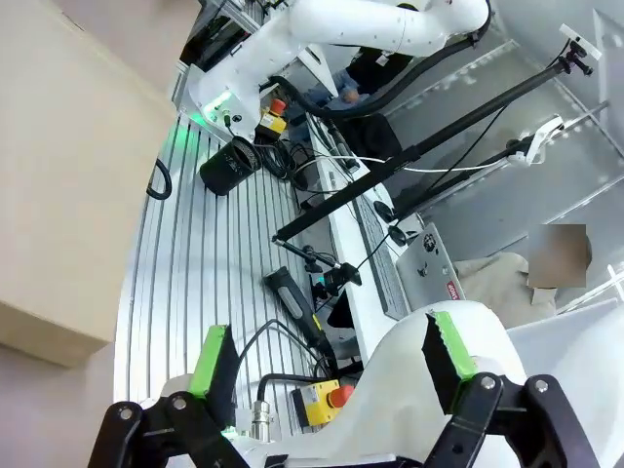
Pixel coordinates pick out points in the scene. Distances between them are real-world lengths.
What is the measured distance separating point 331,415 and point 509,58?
3.829 metres

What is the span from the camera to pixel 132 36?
0.445 m

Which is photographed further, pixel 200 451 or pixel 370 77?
pixel 370 77

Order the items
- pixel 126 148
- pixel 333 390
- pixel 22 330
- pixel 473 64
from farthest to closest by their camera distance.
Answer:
pixel 473 64, pixel 333 390, pixel 126 148, pixel 22 330

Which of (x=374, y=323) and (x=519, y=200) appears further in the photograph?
(x=519, y=200)

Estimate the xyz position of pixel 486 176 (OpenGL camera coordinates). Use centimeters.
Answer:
(151.9, 54.1, -279.9)

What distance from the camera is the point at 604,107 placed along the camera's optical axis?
220.5 cm

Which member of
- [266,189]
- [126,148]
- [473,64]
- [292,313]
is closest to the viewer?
[126,148]

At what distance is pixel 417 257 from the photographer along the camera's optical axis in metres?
0.991

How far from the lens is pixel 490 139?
2.796 metres

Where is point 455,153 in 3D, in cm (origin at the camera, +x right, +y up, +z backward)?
(124.3, 73.7, -282.3)

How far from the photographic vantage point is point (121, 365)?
378mm

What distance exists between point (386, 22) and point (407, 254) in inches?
25.57

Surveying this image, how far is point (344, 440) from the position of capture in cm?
22.2

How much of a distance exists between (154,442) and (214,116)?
2.588ft

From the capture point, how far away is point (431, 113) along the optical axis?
3263 mm

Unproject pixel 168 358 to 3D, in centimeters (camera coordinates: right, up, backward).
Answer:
(-19.8, -16.4, -44.3)

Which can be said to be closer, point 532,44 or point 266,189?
point 266,189

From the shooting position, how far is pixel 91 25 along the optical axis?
1.214ft

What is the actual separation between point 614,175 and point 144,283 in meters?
3.282

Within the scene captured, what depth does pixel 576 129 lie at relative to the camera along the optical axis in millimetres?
2424

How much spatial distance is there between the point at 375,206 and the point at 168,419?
1141 millimetres

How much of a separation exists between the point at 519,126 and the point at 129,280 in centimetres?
328.5
